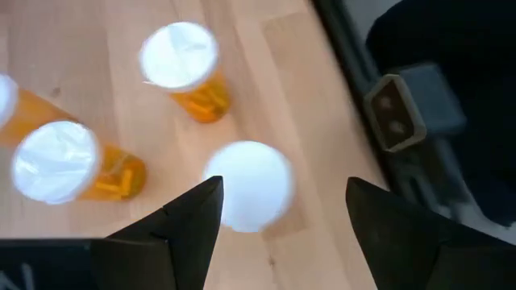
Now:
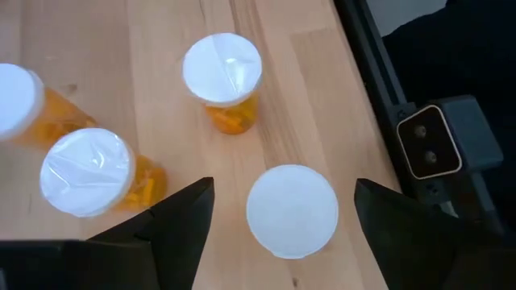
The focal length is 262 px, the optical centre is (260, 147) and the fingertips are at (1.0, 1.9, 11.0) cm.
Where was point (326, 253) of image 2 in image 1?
[300, 231]
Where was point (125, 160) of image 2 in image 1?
[89, 149]
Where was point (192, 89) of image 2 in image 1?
[150, 78]
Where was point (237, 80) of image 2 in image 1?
[191, 66]
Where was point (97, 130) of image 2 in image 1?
[63, 122]
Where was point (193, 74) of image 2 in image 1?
[152, 63]
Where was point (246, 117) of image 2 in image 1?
[218, 104]
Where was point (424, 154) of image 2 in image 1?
[390, 124]
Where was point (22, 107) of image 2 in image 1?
out of view
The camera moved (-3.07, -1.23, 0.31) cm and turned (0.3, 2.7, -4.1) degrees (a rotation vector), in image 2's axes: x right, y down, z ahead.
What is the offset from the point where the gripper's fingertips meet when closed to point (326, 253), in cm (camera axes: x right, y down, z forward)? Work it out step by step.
Match in image 1: (300, 231)
Lens distortion: small
With the camera's turn undone = (300, 231) rotated by (-0.3, -2.7, 4.1) degrees = (281, 234)
Shift in x = 281 - 326 = -45 px
Pixels from centre = 281 - 260 = 21 px
Depth = (focal length * move right - pixels from centre * move ahead) / shift = (262 * (-3.07) - 21 * 0.31) / (-45) = (-804.34 - 6.51) / (-45) = -810.85 / (-45) = 18.0 cm
Right of the camera = (x - centre x) * depth / focal length = (326 - 260) * 18.0 / 262 = 4.5 cm
Down from the camera = (y - centre y) * depth / focal length = (253 - 147) * 18.0 / 262 = 7.3 cm
Offset = (right, down, depth) - fingertips = (4.5, 7.3, 18.0) - (1.0, 1.9, 11.0) = (3.5, 5.4, 7.0) cm
Would the fingertips close on that exact spot? no
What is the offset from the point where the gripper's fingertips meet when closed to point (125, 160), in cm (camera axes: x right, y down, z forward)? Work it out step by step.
Match in image 1: (89, 149)
Lens distortion: small
With the camera's turn undone = (89, 149) rotated by (-0.3, -2.7, 4.1) degrees = (71, 137)
Shift in x = 71 - 125 = -54 px
Pixels from centre = 71 - 260 = -189 px
Depth = (focal length * move right - pixels from centre * move ahead) / shift = (262 * (-3.07) - (-189) * 0.31) / (-54) = (-804.34 - (-58.59)) / (-54) = -745.75 / (-54) = 13.8 cm
Right of the camera = (x - centre x) * depth / focal length = (125 - 260) * 13.8 / 262 = -7.1 cm
Down from the camera = (y - centre y) * depth / focal length = (160 - 147) * 13.8 / 262 = 0.7 cm
Offset = (right, down, depth) - fingertips = (-7.1, 0.7, 13.8) - (1.0, 1.9, 11.0) = (-8.1, -1.2, 2.8) cm
Would the fingertips close on that exact spot? no
